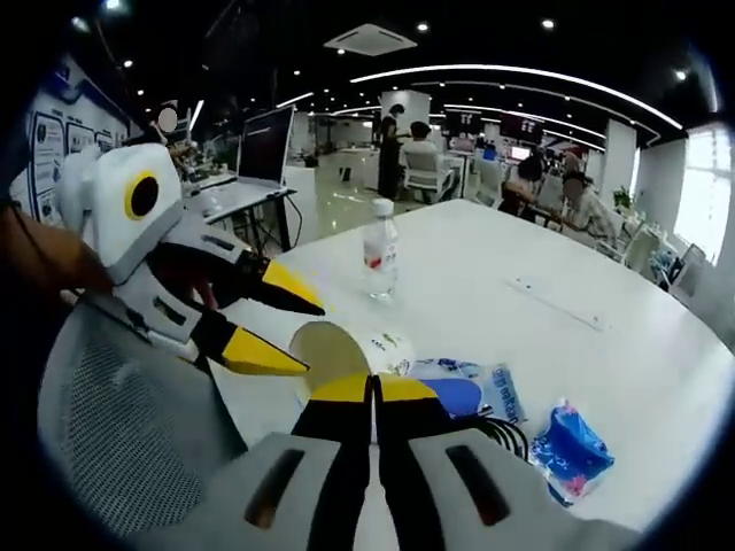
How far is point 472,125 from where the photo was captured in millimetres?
2884

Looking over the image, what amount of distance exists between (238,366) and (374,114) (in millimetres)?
6104

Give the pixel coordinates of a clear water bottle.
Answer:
(380,250)

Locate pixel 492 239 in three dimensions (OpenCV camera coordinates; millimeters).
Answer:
(392, -101, 721)

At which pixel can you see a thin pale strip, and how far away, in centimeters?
(556,302), 43.4 centimeters

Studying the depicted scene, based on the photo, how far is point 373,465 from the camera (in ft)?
0.64

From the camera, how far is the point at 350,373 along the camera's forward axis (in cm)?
13.3

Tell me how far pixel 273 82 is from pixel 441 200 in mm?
2879

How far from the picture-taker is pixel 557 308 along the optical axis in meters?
0.42

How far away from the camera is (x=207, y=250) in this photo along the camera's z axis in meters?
0.14

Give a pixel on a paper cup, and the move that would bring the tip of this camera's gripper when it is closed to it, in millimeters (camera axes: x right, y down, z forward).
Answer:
[335,358], offset (-33, -1, 12)

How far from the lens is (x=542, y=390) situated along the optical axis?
25.8cm

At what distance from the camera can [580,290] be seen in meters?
0.47

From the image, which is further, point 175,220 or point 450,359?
point 450,359

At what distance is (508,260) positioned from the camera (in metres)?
0.60

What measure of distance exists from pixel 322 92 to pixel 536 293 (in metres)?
6.24

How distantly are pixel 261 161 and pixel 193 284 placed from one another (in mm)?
658

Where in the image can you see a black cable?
(503,435)

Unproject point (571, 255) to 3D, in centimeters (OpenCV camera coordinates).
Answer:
(71.4, -5.3, 65.2)

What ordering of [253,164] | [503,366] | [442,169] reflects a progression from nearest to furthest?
[503,366] < [253,164] < [442,169]

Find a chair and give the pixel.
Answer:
[115, 402]

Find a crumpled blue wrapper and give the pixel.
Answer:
[571,442]

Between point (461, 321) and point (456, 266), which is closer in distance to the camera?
point (461, 321)
